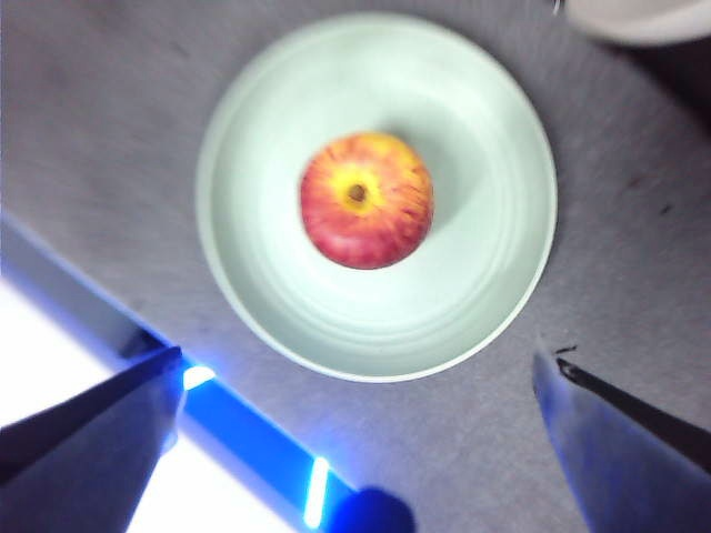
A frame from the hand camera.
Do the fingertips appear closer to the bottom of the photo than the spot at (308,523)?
no
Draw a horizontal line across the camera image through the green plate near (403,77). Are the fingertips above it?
no
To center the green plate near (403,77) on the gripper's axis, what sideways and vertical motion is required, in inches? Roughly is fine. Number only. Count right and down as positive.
(+1, -3)
